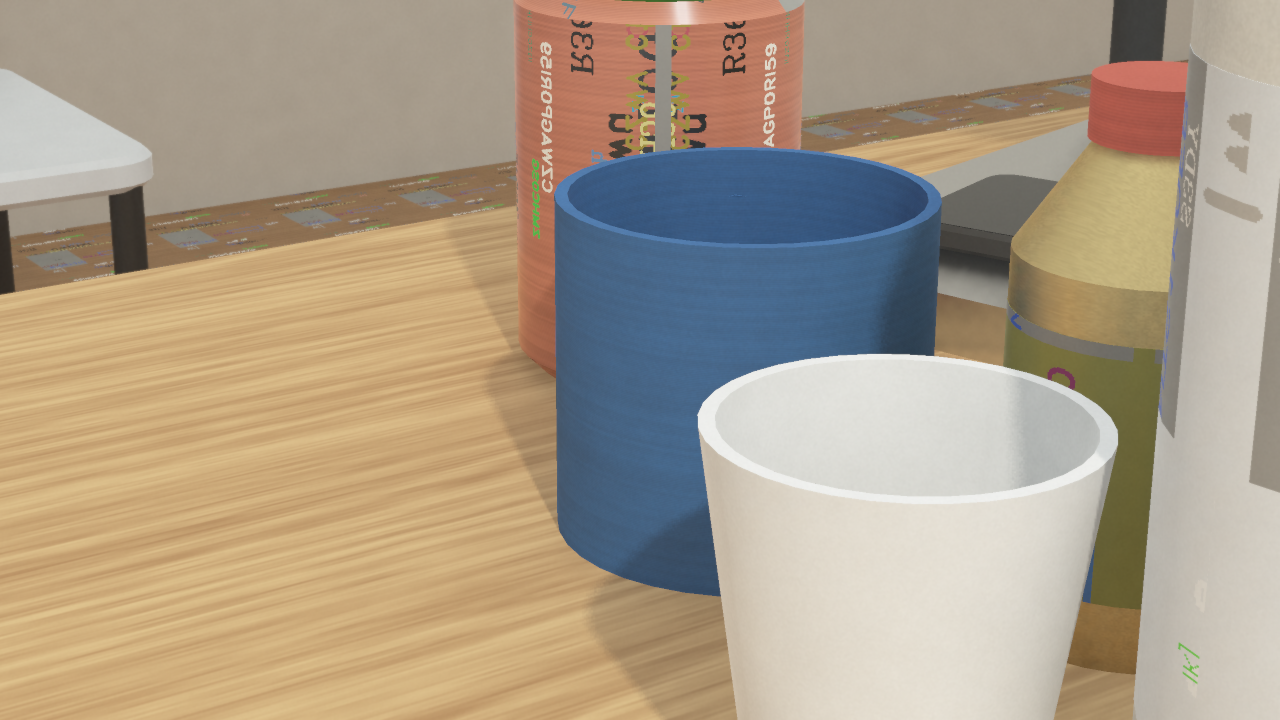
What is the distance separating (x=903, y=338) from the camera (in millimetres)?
498

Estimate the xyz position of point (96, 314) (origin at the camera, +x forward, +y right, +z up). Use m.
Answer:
(0.692, -0.168, 0.014)

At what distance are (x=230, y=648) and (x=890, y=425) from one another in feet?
0.506

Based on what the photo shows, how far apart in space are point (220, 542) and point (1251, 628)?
27.4cm

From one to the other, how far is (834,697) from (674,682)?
0.094 m

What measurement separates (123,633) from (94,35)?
286.3 cm

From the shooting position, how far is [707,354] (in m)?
0.484

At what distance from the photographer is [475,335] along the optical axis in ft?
2.210

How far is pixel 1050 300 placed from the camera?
1.484 feet

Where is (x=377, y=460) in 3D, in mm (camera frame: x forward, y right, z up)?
(578, -68, -26)

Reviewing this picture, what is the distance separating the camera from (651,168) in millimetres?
551

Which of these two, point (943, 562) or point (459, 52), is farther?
point (459, 52)

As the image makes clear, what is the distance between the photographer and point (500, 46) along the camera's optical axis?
3586 millimetres

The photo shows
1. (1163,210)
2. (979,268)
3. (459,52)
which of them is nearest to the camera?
(1163,210)

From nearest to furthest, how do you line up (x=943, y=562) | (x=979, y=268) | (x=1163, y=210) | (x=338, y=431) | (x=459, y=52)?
(x=943, y=562)
(x=1163, y=210)
(x=338, y=431)
(x=979, y=268)
(x=459, y=52)

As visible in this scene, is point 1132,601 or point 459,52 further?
point 459,52

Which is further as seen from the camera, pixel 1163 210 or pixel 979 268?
pixel 979 268

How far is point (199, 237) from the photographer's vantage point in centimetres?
323.2

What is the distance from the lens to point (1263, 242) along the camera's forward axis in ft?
1.033

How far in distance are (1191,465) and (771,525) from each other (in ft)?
0.226

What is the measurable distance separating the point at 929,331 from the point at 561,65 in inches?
5.57

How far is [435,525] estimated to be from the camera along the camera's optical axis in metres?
0.539

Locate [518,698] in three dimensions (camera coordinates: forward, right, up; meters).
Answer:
(0.456, -0.025, -0.069)
